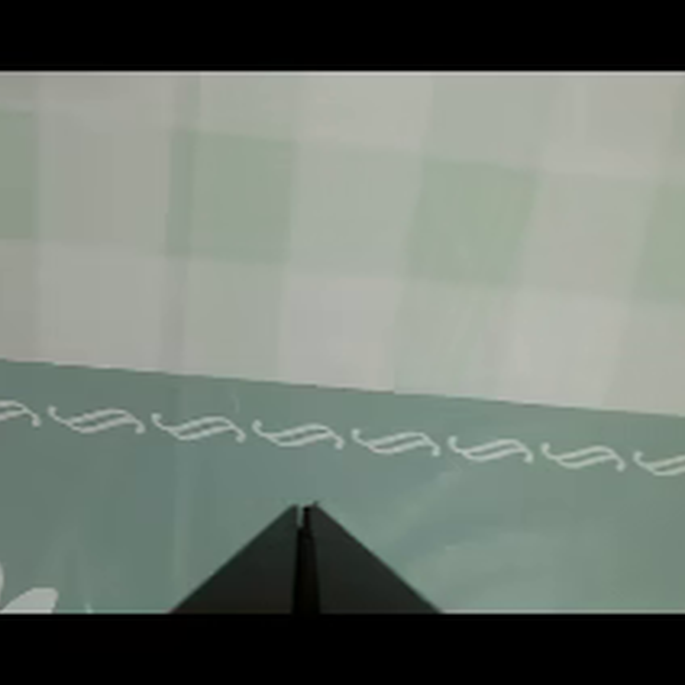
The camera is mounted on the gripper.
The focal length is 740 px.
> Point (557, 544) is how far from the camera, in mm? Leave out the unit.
298
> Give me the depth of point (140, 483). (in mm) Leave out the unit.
270
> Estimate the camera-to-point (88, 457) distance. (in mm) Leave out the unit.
266
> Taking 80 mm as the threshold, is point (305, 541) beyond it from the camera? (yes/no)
yes
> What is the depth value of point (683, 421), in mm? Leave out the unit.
293
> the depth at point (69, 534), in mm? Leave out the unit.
271
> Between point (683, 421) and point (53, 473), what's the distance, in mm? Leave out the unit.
240
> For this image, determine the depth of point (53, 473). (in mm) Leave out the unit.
266
